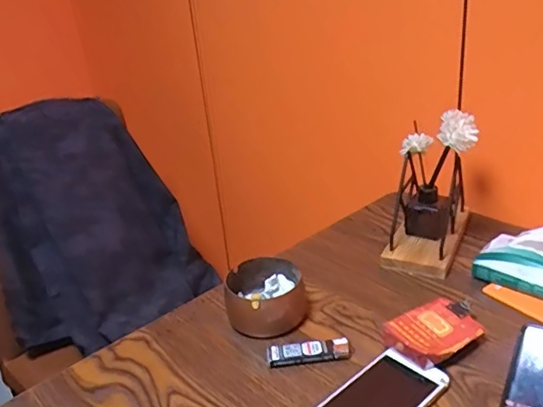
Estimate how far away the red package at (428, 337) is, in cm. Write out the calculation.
Edges: (388, 345), (465, 306)
True size ≈ 8.6 cm
Size in the image = √((465 - 388)² + (345 - 306)²) = 86 px
Focal length ≈ 530 px
Distance = focal length · true size / size in the image = 530 · 8.6 / 86 = 53.0 cm
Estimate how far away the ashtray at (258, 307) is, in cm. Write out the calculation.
Edges: (224, 300), (308, 300)
True size ≈ 9.3 cm
Size in the image = 308 - 224 = 84 px
Distance = focal length · true size / size in the image = 530 · 9.3 / 84 = 58.7 cm
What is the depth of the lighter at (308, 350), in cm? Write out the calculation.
Edges: (266, 357), (350, 347)
True size ≈ 8.3 cm
Size in the image = √((350 - 266)² + (357 - 347)²) = 85 px
Distance = focal length · true size / size in the image = 530 · 8.3 / 85 = 51.8 cm
